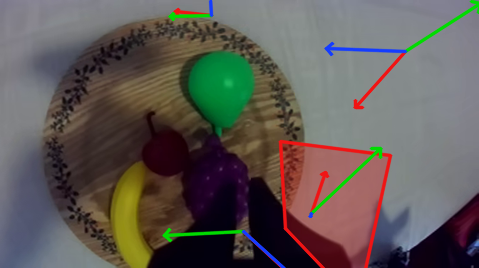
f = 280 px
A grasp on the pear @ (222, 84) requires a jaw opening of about 7 cm.
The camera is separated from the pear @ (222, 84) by 28 cm.
